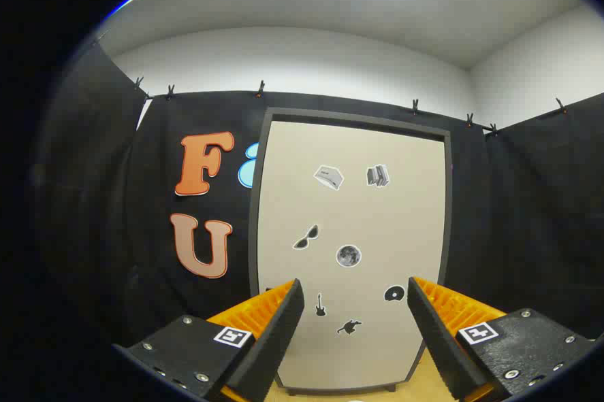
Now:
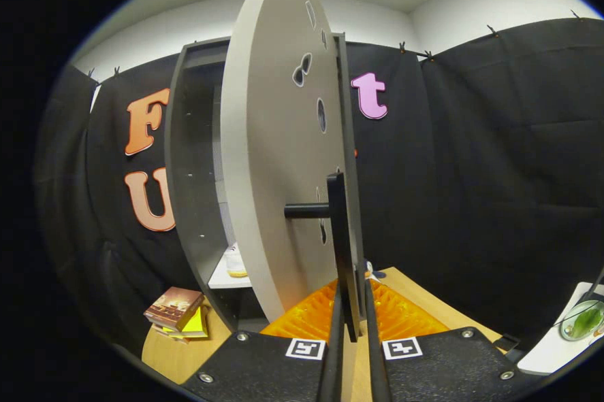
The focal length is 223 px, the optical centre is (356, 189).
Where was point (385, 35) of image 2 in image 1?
[448, 101]
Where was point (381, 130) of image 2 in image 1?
hidden
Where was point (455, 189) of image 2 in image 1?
[503, 270]
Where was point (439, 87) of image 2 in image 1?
[503, 166]
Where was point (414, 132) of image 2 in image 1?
[474, 214]
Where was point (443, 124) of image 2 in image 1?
[502, 206]
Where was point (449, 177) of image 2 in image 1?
[500, 258]
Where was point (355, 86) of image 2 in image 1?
hidden
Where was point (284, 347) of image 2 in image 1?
on the gripper
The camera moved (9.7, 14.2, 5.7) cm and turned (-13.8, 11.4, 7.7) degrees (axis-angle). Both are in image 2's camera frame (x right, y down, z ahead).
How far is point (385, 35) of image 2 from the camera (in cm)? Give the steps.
Match in image 1: (448, 101)
Lens distortion: too large to triangulate
Depth ≈ 110.6 cm
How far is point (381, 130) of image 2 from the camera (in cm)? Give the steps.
Match in image 1: hidden, so can't triangulate
Depth ≈ 101.7 cm
